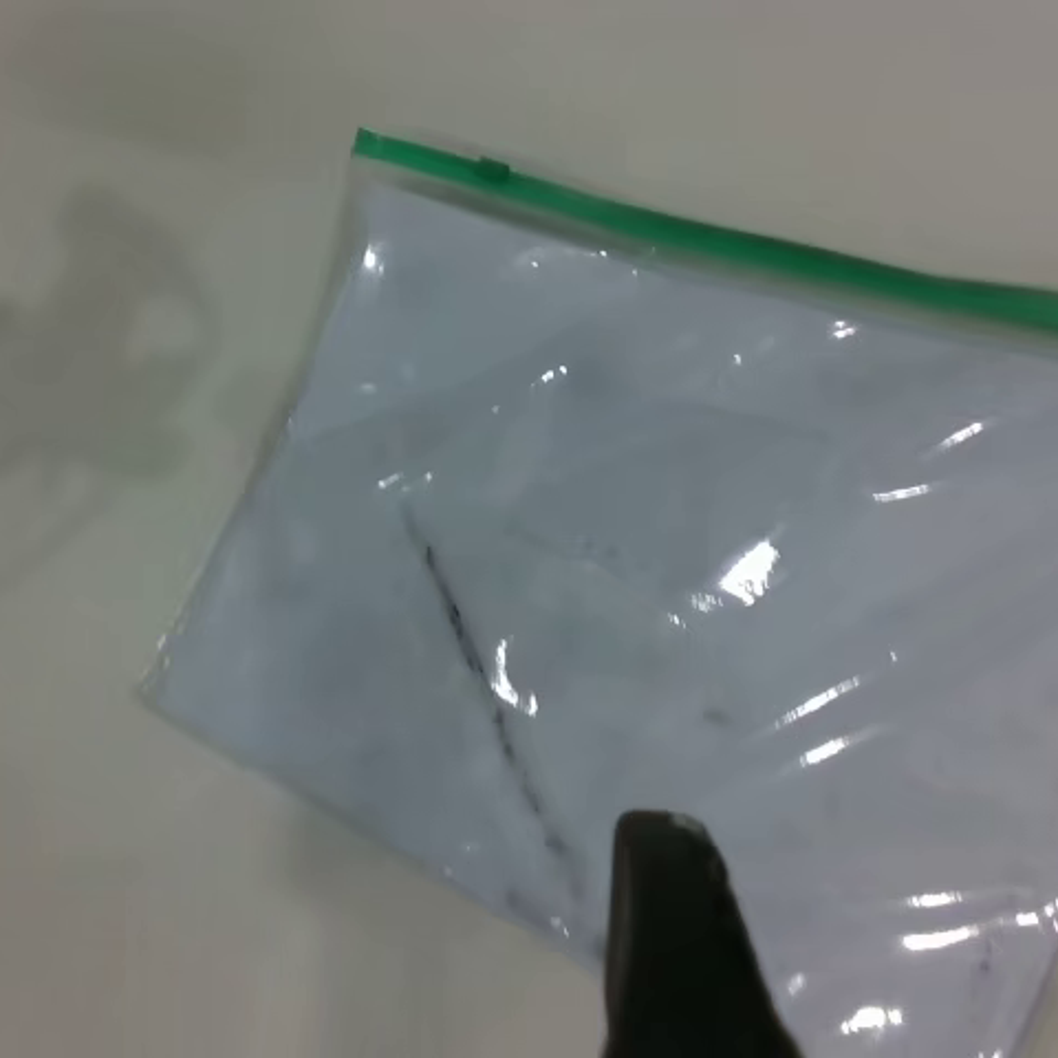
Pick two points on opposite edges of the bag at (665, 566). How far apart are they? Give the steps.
Real span ≈ 23.0 cm
Opposite edges: (576, 957), (742, 235)
Span in the image = √((742 − 576)² + (957 − 235)²) = 741 px
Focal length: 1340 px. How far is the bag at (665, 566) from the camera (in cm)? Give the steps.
Distance = focal length × real span ÷ span in the image = 1340 × 23.0 ÷ 741 = 41.6 cm
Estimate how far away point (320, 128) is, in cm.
53.1
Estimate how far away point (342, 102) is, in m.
0.53
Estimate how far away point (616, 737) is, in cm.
40.1
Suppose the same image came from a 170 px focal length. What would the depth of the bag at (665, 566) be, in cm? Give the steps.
Distance = focal length × real span ÷ span in the image = 170 × 23.0 ÷ 741 = 5.3 cm
